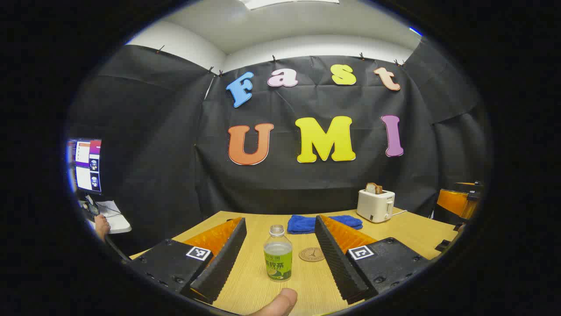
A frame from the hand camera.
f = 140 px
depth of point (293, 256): 13.2 inches
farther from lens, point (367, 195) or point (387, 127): point (387, 127)
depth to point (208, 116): 34.5 inches
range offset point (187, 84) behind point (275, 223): 4.0 inches
